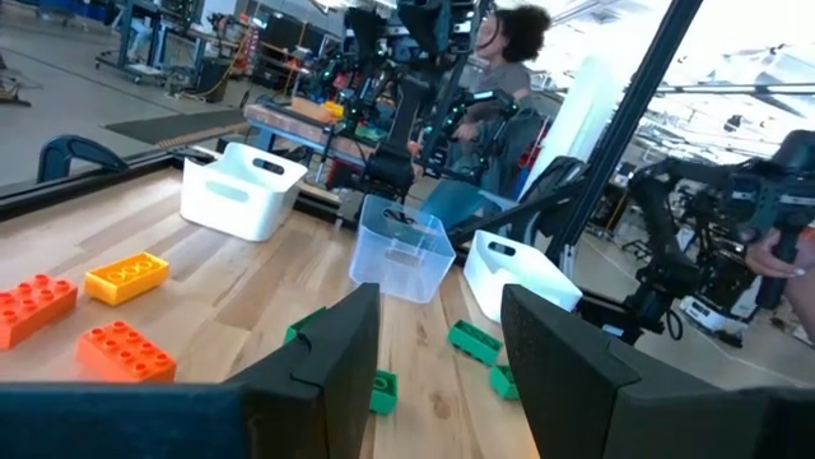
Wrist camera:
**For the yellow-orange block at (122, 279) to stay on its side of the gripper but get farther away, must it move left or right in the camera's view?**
Left

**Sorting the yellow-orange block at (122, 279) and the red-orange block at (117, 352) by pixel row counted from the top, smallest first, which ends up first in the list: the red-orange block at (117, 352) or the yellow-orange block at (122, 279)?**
The yellow-orange block

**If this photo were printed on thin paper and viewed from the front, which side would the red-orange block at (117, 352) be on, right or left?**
Left

